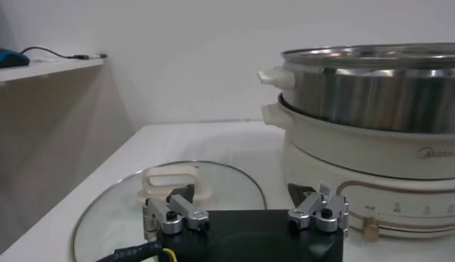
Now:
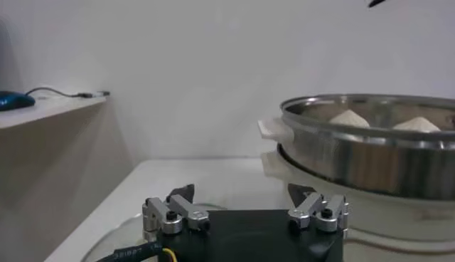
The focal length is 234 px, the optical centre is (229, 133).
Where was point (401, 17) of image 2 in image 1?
out of view
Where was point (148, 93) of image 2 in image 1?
[147, 55]
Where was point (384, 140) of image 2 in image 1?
[392, 72]
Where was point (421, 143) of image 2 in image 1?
[433, 71]
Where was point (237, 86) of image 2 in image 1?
[238, 45]
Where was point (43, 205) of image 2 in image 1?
[49, 170]
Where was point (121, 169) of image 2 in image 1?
[123, 135]
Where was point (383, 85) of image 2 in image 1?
[393, 42]
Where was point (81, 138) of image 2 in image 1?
[81, 103]
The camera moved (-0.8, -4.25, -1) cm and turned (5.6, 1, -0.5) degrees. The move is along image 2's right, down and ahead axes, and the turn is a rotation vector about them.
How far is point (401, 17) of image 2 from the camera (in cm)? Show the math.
Match in image 1: out of view, so can't triangulate
Depth ≈ 60.9 cm
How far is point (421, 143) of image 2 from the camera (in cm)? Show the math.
Match in image 1: (433, 71)
Lens distortion: small
Without the rotation = (433, 71) rotated by (-5.6, -1, 0.5) degrees = (422, 97)
Shift in y = 97 - 143 = -46 px
Pixels from centre = 97 - 133 = -36 px
Depth = (focal length × move down - pixels from centre × move ahead) / shift = (234 × (-4.25) - (-36) × (-1)) / (-46) = (-994.5 - 36) / (-46) = -1030.5 / (-46) = 22.4 cm
